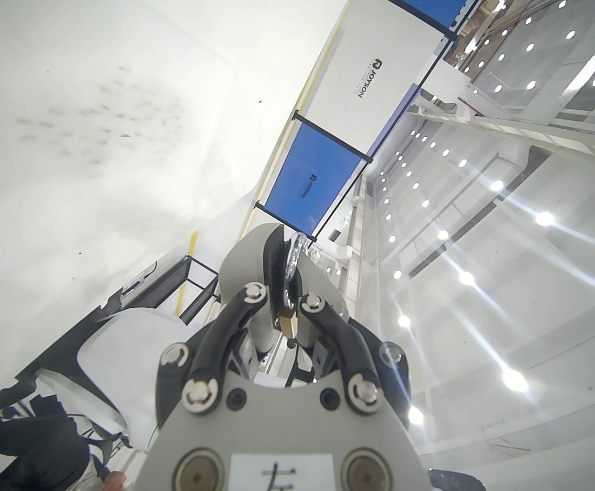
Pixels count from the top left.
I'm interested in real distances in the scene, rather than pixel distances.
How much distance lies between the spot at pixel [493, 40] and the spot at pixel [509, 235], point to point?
7.33m.

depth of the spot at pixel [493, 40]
7.06m.

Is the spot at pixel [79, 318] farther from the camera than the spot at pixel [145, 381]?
Nope.

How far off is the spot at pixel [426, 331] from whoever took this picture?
7.57m.

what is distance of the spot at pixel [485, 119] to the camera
6.93m.

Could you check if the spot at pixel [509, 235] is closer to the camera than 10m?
Yep.

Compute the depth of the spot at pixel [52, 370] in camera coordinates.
0.42m.

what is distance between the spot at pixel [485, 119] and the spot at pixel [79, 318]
10.50m.

